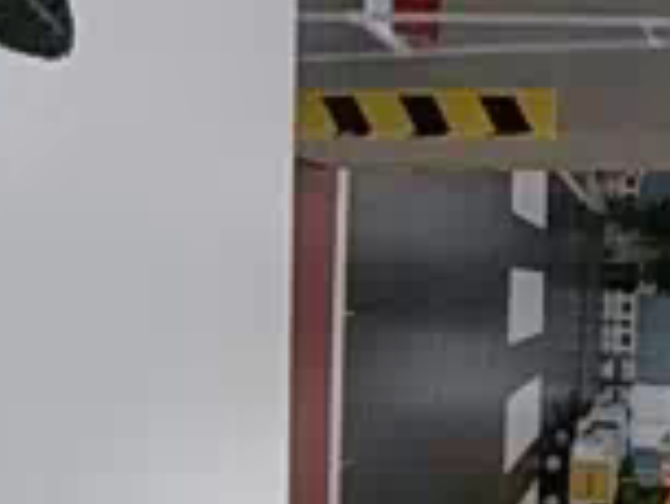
Query: At what distance from the camera does pixel (299, 322) appear? In feet, please.
Result: Approximately 9.4 feet.
Query: What distance separates pixel (361, 409) from the camera? In feet, please.
Result: Estimated at 11.3 feet.
Query: Quick one: depth of pixel (475, 54)? In feet, please.
Result: It's roughly 7.0 feet from the lens.
Query: Would pixel (540, 422) be more than 10 feet from the camera in this shot? Answer yes or no.
Result: Yes
